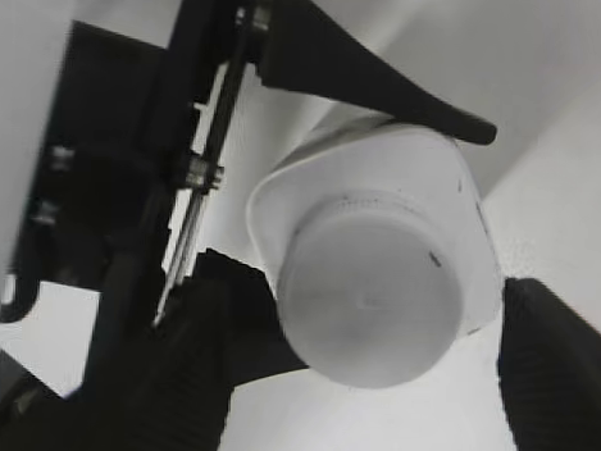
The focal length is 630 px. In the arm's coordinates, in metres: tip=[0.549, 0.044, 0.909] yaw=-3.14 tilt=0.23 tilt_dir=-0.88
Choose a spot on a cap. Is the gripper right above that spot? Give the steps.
Cap: at (367, 295)
Going straight down, the gripper lands at: (371, 311)
Gap right in the picture ~ -0.001 m
Gap up in the picture ~ 0.003 m
Picture right, in the arm's axes = (cos(yaw), sin(yaw)) = (cos(-3.14), sin(-3.14)) = (-1.000, -0.002)
Picture up, in the arm's axes = (-sin(yaw), cos(yaw)) = (0.002, -1.000)
Move = gap right * picture right + gap up * picture up = -0.001 * (-1.000, -0.002) + 0.003 * (0.002, -1.000) = (0.001, -0.003) m
Target = tip + move = (0.549, 0.044) + (0.001, -0.003) = (0.550, 0.041) m
Distance to move = sqrt(0.001**2 + (-0.003)**2) = 0.003 m
Lined up (within 0.02 m)? 0.003 < 0.02, so yes
